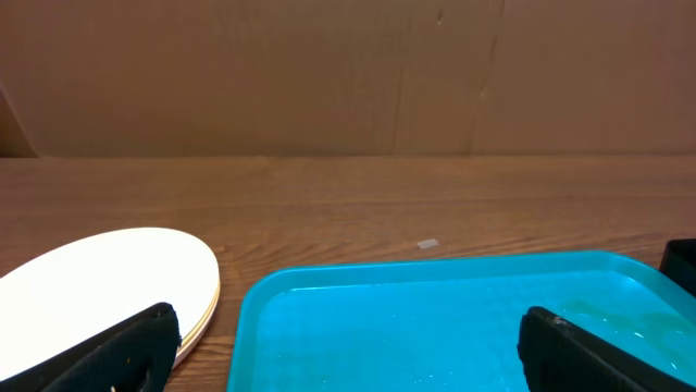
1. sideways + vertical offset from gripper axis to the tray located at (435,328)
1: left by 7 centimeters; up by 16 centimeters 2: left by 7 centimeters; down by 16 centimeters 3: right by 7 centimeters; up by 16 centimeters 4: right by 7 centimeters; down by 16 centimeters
4
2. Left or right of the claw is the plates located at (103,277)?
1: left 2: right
1
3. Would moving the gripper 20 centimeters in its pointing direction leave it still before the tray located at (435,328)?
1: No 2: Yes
1
